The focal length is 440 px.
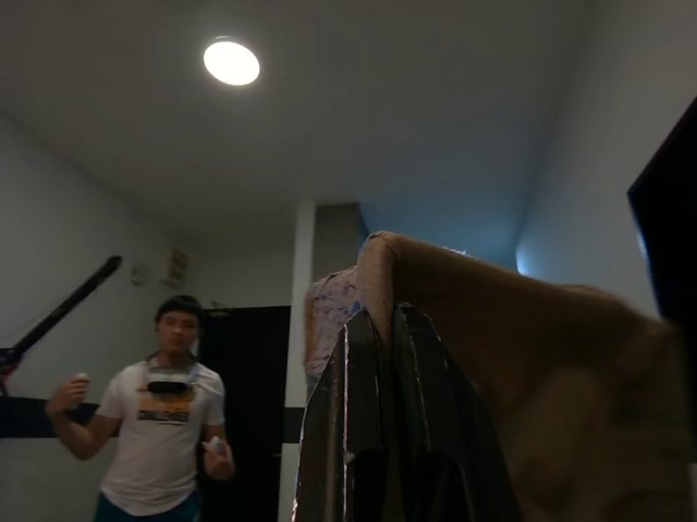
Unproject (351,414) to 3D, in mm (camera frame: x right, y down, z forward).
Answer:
(0, 26, 71)

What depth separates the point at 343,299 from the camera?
0.120 meters

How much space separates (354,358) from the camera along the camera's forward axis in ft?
0.265

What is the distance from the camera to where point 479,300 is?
0.389 feet

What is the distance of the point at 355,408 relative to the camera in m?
0.072

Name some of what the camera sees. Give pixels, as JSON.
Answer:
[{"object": "white T-shirt", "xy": [164, 435]}]

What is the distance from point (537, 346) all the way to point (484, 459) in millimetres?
70

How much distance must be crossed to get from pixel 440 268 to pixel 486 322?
0.90 inches

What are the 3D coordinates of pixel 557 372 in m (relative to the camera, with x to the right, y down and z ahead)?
(0.062, 0.035, 0.132)

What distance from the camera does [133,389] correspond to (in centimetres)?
121.2

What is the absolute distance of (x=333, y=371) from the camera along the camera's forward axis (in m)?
0.080

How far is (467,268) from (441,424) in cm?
5.3

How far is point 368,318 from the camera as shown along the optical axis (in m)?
0.094

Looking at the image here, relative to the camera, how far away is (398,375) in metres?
0.084
